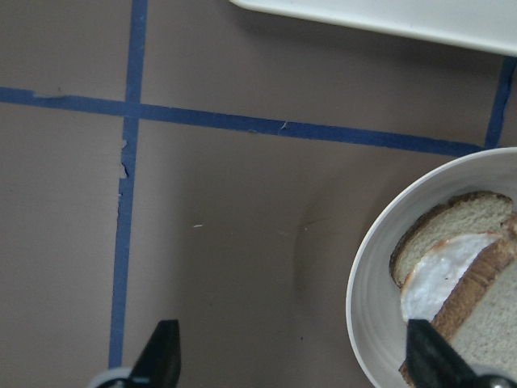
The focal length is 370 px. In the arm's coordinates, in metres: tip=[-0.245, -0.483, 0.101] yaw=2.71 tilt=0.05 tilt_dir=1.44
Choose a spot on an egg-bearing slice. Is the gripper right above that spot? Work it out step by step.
Egg-bearing slice: at (441, 271)
Spot straight below the gripper: (276, 252)
Offset right in the image ~ 0.106 m
Offset up in the image ~ -0.007 m
Image right, in the arm's axes = (cos(yaw), sin(yaw)) = (cos(2.71), sin(2.71)) = (-0.908, 0.418)
Image up, in the arm's axes = (-sin(yaw), cos(yaw)) = (-0.418, -0.908)
Move = offset right * image right + offset up * image up = 0.106 * (-0.908, 0.418) + (-0.007) * (-0.418, -0.908) = (-0.093, 0.051) m
New position = tip + move = (-0.245, -0.483) + (-0.093, 0.051) = (-0.338, -0.432) m
Distance to move = sqrt((-0.093)**2 + 0.051**2) = 0.106 m
Lined up (within 0.02 m)? 0.106 >= 0.02, so no
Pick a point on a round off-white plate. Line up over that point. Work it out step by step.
Round off-white plate: at (367, 307)
Spot straight below the gripper: (276, 252)
Offset right in the image ~ 0.061 m
Offset up in the image ~ -0.036 m
Image right, in the arm's axes = (cos(yaw), sin(yaw)) = (cos(2.71), sin(2.71)) = (-0.908, 0.418)
Image up, in the arm's axes = (-sin(yaw), cos(yaw)) = (-0.418, -0.908)
Move = offset right * image right + offset up * image up = 0.061 * (-0.908, 0.418) + (-0.036) * (-0.418, -0.908) = (-0.040, 0.058) m
New position = tip + move = (-0.245, -0.483) + (-0.040, 0.058) = (-0.285, -0.425) m
Distance to move = sqrt((-0.040)**2 + 0.058**2) = 0.070 m
Lined up before moving (within 0.02 m)? 0.070 >= 0.02, so no
